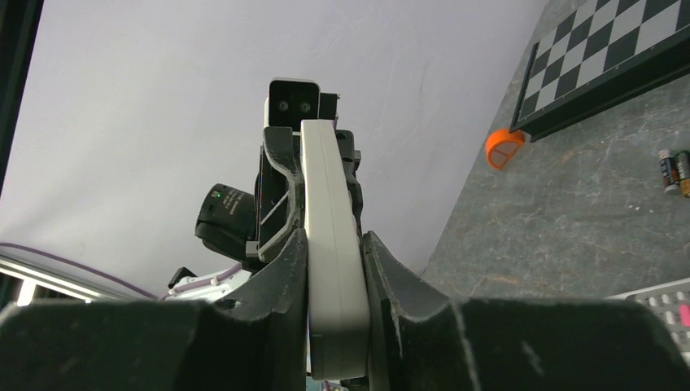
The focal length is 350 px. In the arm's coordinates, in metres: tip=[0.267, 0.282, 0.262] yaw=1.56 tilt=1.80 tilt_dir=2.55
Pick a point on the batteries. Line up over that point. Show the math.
Batteries: at (674, 171)
Where the gripper would land: right of the image
Gap right in the image ≈ 0.106 m, ignoring height (the point only appears left of the landing spot because of the viewpoint)
Gap up in the image ≈ 0.142 m
Image right, in the arm's axes = (cos(yaw), sin(yaw)) = (cos(1.56), sin(1.56)) = (0.011, 1.000)
Image up, in the arm's axes = (-sin(yaw), cos(yaw)) = (-1.000, 0.011)
Move = gap right * image right + gap up * image up = 0.106 * (0.011, 1.000) + 0.142 * (-1.000, 0.011) = (-0.141, 0.108) m
New position = tip + move = (0.267, 0.282) + (-0.141, 0.108) = (0.126, 0.390) m
Distance to move = sqrt((-0.141)^2 + 0.108^2) = 0.178 m
Lined up already (within 0.02 m)? 0.178 >= 0.02, so no
